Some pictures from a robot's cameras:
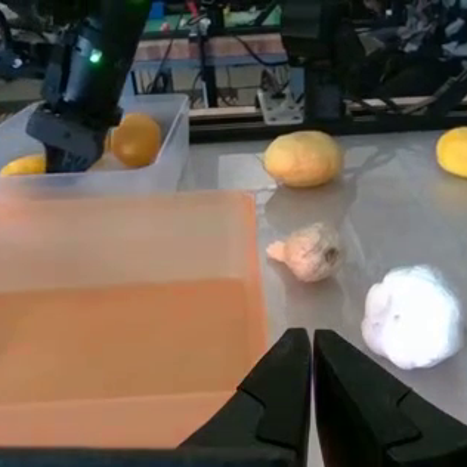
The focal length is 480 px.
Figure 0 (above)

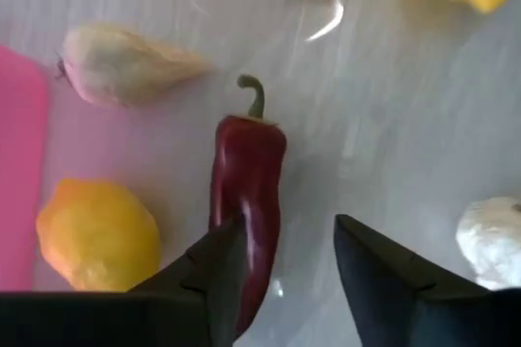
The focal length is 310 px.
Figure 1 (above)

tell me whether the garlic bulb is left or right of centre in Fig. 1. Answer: left
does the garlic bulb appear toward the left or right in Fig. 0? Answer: right
